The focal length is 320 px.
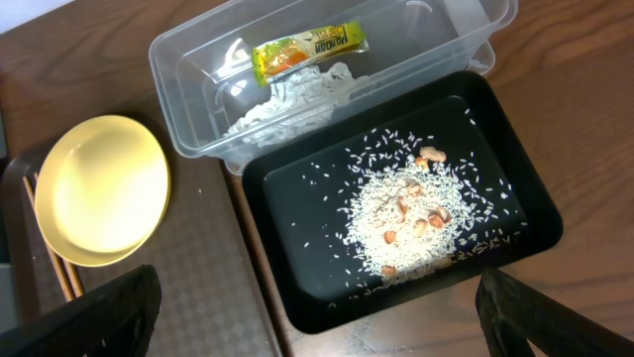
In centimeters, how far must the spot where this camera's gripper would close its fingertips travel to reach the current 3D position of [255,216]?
26.0

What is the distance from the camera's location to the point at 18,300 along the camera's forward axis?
0.392 metres

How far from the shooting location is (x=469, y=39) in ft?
0.871

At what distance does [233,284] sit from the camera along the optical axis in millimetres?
368

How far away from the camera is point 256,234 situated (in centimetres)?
37.3

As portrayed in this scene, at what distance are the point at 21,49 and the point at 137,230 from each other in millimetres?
345

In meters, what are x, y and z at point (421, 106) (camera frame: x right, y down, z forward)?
(0.120, -0.079, 0.360)

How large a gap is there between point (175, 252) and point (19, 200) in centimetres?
24.0

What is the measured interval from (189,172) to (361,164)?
21.0cm

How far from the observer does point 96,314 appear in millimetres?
74

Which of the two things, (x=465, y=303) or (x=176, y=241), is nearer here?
(x=465, y=303)

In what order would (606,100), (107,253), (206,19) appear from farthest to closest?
(107,253) > (606,100) > (206,19)

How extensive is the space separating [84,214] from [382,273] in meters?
0.378

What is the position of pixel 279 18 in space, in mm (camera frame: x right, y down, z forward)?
(-37, -170, 342)

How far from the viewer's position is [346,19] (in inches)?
15.18

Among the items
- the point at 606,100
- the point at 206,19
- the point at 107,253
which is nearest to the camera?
the point at 206,19

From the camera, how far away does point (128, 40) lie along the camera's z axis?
445 millimetres

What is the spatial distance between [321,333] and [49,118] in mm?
465

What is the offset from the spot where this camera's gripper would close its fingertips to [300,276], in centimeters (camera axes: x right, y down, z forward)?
(-1.5, 7.5, 26.1)

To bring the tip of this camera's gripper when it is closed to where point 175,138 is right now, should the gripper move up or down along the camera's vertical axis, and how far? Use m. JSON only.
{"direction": "up", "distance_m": 0.070}

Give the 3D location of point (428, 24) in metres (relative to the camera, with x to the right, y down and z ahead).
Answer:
(0.135, -0.181, 0.378)

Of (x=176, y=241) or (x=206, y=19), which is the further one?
(x=176, y=241)

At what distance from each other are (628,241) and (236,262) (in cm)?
40.2

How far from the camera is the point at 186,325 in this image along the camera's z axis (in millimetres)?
370

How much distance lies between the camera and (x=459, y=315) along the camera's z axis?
32.5 centimetres

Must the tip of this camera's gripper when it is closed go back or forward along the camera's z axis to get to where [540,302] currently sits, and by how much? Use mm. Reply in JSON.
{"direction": "back", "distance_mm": 28}

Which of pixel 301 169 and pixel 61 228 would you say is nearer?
pixel 301 169
